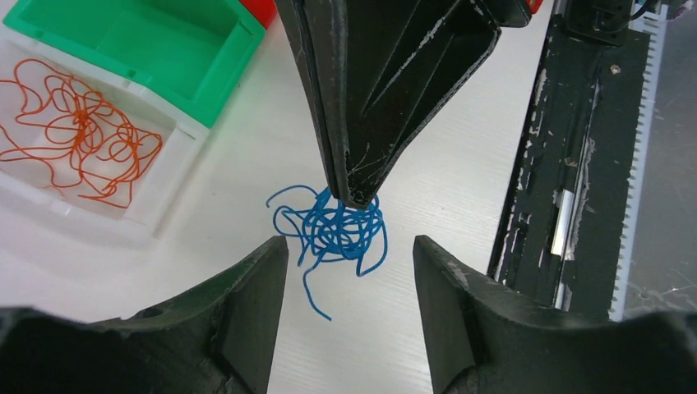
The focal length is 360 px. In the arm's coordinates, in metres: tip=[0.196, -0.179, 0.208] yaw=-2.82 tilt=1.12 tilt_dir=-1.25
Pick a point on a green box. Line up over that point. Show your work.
Green box: pixel (177, 44)
Where the gripper would land: (353, 265)
Error right in the image ≈ -0.191 m
Error up in the image ≈ 0.240 m
Image right, in the arm's axes = (cos(yaw), sin(yaw)) = (cos(-2.82), sin(-2.82)) = (-0.949, -0.316)
Image up, in the arm's axes = (-sin(yaw), cos(yaw)) = (0.316, -0.949)
Move = error right * image right + error up * image up = -0.191 * (-0.949, -0.316) + 0.240 * (0.316, -0.949) = (0.257, -0.167) m
New position = tip + move = (0.196, -0.179) + (0.257, -0.167) = (0.453, -0.346) m
Distance to move = sqrt(0.257^2 + (-0.167)^2) = 0.306 m
Lined up before the move (within 0.02 m)? 0.306 >= 0.02, so no
